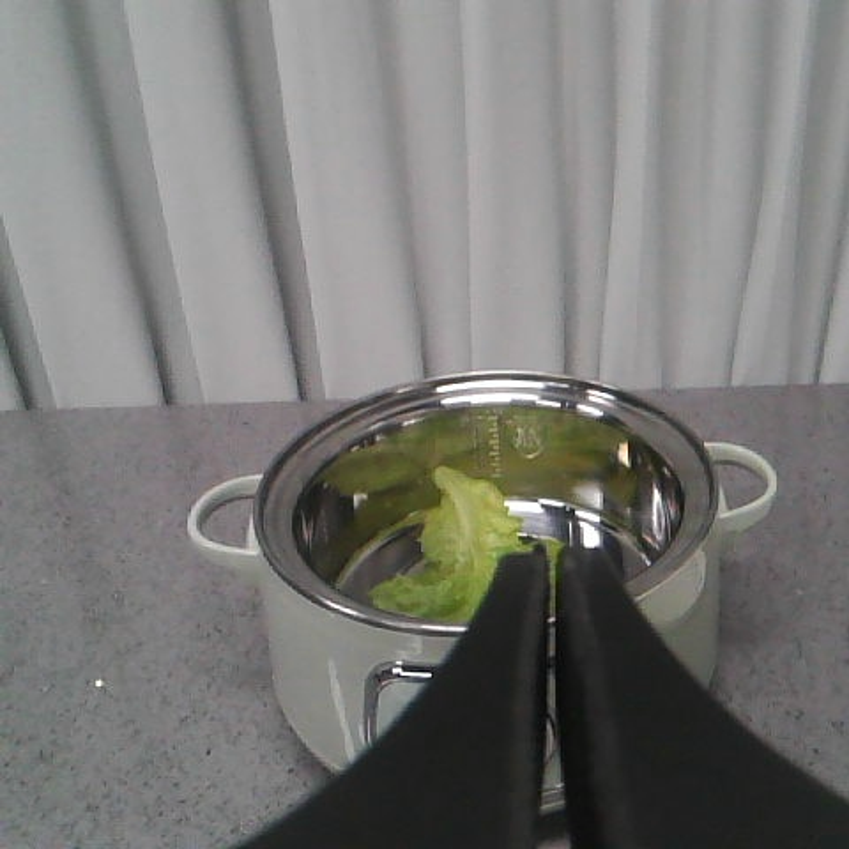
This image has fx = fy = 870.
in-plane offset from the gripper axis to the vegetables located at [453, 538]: left 0.046 m / down 0.195 m
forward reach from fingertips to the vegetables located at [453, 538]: 0.336 m
